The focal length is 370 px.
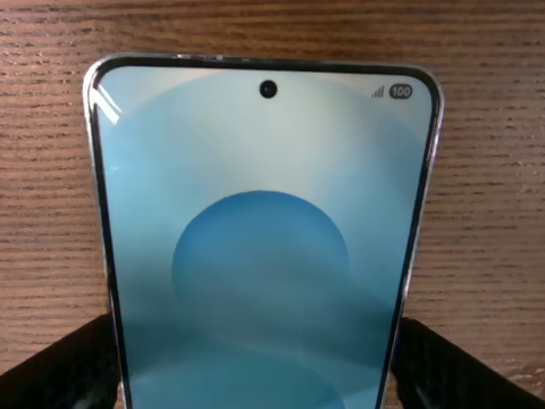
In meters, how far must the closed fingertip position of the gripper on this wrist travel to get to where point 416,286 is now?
0.044

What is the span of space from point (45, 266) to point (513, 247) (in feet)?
0.400

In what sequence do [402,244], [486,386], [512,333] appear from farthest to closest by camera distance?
[512,333], [402,244], [486,386]

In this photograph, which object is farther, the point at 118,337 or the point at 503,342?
the point at 503,342

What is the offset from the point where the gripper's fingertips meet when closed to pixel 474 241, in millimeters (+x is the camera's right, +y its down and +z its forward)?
(57, -24, 3)

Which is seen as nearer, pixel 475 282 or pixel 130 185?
pixel 130 185

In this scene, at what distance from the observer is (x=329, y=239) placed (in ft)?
0.270

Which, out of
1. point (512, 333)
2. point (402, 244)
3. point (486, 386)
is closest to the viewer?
point (486, 386)

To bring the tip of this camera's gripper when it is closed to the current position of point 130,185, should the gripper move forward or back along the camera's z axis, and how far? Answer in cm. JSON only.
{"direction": "back", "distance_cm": 1.9}

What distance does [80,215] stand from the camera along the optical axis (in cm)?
8.7

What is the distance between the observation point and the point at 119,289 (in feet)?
0.272

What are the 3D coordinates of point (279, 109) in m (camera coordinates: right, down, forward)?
(0.001, -0.019, 0.073)

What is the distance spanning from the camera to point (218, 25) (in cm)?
7.6

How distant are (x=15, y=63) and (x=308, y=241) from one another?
0.073 meters

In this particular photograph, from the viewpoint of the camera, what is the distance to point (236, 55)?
0.256 feet

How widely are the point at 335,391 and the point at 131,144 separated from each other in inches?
3.12

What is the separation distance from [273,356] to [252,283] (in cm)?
2.1

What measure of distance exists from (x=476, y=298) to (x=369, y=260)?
4.2 centimetres

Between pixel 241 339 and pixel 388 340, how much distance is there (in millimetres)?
37

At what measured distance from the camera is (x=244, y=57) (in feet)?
0.256

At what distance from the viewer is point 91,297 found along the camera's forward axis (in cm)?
9.4

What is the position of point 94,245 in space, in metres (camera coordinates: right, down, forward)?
(-0.044, 0.010, 0.089)

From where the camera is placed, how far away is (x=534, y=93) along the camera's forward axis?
8.6 centimetres

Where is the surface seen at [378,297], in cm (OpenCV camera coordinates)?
(2.5, 2.2, 8.9)

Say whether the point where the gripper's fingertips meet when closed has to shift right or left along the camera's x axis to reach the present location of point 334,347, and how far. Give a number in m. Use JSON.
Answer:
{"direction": "right", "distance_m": 0.019}

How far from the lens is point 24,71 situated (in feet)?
0.248
